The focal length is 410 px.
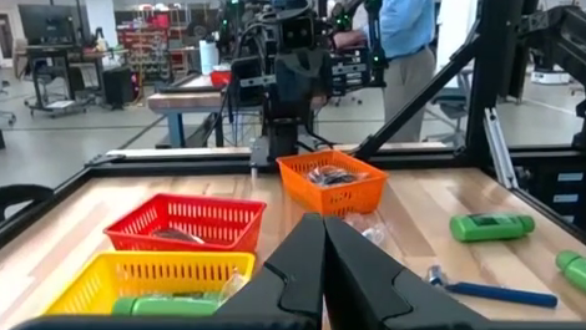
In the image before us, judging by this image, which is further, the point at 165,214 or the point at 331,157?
the point at 331,157

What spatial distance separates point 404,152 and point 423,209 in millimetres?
234

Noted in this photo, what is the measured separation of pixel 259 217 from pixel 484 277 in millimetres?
263

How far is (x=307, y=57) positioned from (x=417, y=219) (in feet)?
0.91

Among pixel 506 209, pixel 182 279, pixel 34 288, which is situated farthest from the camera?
pixel 506 209

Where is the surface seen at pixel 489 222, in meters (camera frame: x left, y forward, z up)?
(-0.252, 0.521, -0.074)

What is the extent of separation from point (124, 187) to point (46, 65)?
435.8 cm

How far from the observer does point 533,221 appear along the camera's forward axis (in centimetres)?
52.9

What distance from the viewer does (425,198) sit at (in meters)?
0.65

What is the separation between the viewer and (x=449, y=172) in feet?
2.51

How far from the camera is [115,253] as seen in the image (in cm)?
39.1

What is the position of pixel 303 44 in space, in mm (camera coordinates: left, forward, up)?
(-14, 553, 164)

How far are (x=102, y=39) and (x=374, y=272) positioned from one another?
16.077 feet

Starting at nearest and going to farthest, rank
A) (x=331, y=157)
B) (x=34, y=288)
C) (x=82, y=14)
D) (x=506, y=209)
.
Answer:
(x=34, y=288) → (x=506, y=209) → (x=331, y=157) → (x=82, y=14)

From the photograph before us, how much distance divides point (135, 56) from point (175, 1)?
2.404ft

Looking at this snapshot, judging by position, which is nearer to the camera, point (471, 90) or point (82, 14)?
point (471, 90)

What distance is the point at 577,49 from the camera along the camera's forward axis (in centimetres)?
79.7

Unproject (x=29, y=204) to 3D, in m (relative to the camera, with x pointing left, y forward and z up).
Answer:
(0.416, 0.623, -0.063)

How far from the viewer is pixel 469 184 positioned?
706 millimetres

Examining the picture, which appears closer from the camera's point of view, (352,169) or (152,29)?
(352,169)

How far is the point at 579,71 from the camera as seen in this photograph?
31.39 inches

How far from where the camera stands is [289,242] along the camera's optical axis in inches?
3.36

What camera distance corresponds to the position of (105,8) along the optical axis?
419.7cm
